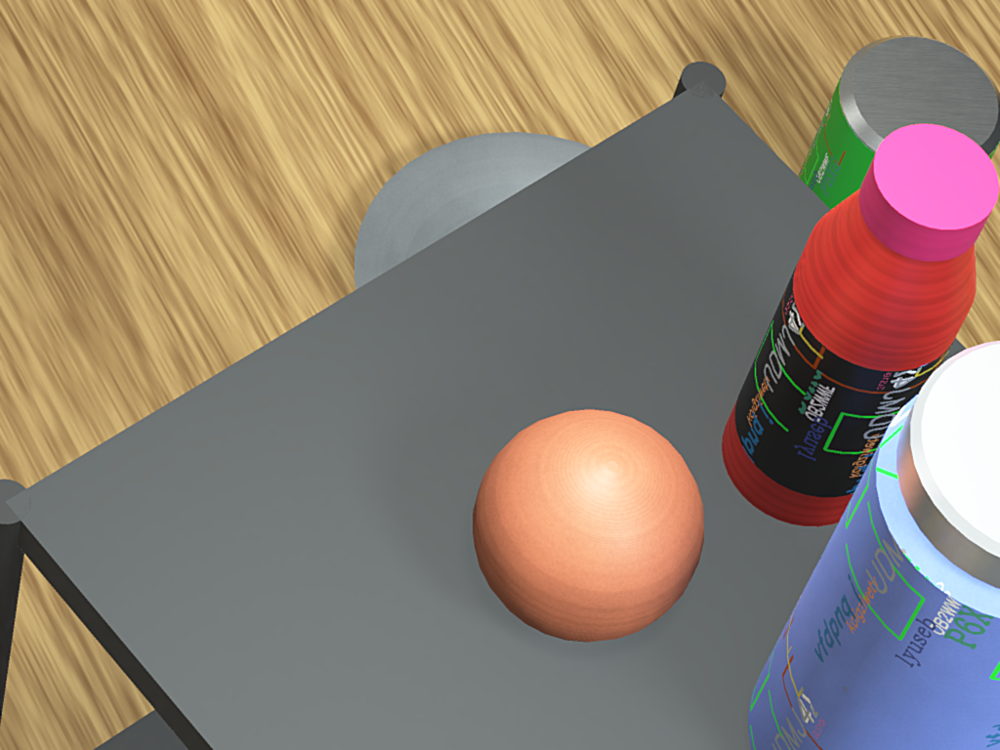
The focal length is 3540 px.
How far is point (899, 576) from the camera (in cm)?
77.0
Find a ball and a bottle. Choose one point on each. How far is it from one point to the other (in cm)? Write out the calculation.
Ball: at (588, 525), depth ≈ 83.8 cm
Bottle: at (860, 325), depth ≈ 83.9 cm
Difference across the image ≈ 8.0 cm
Depth difference = 83.9 - 83.8 = 0.1 cm
Straight-line distance = √(difference across the image² + depth difference²) = √(8.0² + 0.1²) = 8.0 cm
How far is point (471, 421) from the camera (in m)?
0.911
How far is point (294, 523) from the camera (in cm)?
88.5
